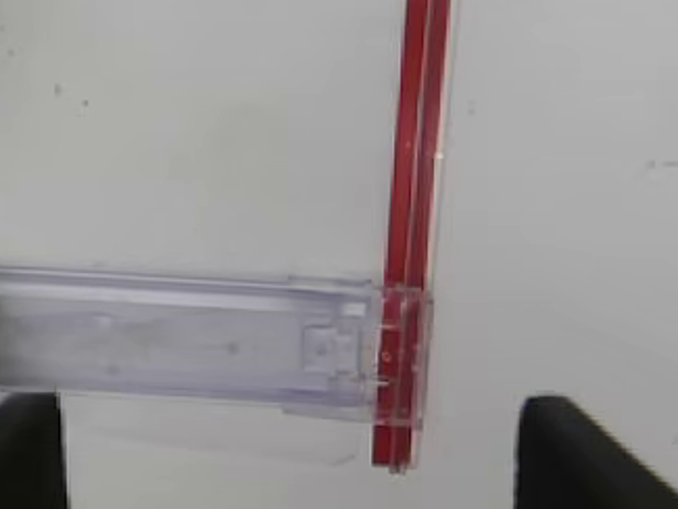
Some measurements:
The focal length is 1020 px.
lens-to-spot at (88, 34) distance: 24 centimeters
lens-to-spot at (182, 251) distance: 26 centimeters
lens-to-spot at (493, 115) distance: 24 centimeters
